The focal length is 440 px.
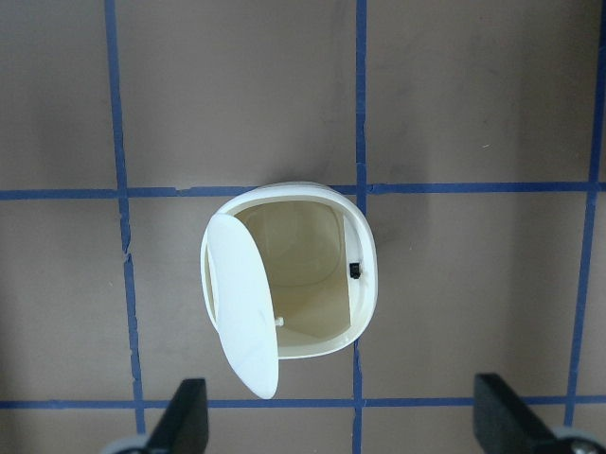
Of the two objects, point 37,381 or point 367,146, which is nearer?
point 367,146

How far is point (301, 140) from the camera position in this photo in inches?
17.21

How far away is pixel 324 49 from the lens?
422mm

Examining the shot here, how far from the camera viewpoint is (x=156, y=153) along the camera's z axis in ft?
1.443

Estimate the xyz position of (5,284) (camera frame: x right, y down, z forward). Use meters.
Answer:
(-0.324, 0.064, 0.465)

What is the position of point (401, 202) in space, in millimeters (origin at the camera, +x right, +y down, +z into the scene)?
(95, -22, 448)

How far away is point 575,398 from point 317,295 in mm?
316

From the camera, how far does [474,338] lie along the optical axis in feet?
1.560

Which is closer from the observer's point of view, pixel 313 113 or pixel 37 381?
pixel 313 113

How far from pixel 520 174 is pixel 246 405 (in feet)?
1.260

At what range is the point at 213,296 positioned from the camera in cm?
32.7

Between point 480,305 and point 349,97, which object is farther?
point 480,305

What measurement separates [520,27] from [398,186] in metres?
0.189

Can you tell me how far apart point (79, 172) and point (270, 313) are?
1.032 feet

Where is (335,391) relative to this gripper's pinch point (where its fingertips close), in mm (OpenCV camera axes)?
(19, 126, 327)

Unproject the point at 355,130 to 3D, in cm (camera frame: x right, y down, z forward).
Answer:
(4.7, -9.3, 43.5)

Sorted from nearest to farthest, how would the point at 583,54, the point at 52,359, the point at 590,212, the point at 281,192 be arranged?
the point at 281,192
the point at 583,54
the point at 590,212
the point at 52,359

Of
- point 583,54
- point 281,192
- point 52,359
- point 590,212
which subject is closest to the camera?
point 281,192

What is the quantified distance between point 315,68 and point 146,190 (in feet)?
0.687

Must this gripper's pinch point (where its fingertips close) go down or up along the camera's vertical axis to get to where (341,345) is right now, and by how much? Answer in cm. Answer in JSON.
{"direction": "down", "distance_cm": 3.2}

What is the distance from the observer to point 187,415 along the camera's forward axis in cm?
12.1

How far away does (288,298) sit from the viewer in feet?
1.483

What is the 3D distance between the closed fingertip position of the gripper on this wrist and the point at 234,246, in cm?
12.9

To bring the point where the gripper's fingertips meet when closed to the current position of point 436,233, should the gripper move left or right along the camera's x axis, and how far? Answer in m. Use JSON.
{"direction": "right", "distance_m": 0.122}

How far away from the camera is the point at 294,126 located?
1.426ft

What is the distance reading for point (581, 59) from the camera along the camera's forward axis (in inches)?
16.62

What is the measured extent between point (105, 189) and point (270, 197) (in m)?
0.226
